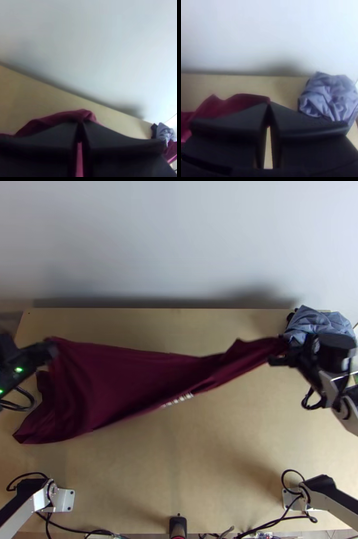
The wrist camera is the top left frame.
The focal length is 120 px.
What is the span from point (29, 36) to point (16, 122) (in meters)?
0.377

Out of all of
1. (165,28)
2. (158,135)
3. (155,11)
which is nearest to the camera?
(155,11)

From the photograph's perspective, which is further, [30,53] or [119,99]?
[119,99]

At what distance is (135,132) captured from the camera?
0.627 m

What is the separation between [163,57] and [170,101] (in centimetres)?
45.9

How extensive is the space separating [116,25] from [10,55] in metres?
0.530

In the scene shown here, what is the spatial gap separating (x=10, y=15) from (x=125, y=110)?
0.925 metres

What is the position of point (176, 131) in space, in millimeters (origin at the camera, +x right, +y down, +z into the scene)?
(1256, 591, 1296)

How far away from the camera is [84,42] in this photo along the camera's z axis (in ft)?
1.692

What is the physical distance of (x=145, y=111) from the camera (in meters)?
0.893

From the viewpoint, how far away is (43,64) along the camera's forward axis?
1.872ft

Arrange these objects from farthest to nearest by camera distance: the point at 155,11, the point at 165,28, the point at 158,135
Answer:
the point at 158,135, the point at 165,28, the point at 155,11

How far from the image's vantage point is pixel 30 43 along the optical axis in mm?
492

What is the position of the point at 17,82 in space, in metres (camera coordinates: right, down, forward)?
(-0.284, -0.023, 0.428)

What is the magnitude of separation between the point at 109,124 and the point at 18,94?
1.388 ft

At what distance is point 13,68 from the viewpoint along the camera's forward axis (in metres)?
0.569

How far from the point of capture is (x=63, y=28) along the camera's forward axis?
464 millimetres

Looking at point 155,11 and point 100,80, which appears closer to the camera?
point 155,11

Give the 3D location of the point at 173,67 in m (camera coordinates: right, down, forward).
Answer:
(0.540, -0.133, 0.621)

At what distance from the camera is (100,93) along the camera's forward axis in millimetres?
733

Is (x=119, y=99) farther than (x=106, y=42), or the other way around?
(x=119, y=99)

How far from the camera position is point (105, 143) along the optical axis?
0.050 metres

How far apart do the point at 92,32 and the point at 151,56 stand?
342mm
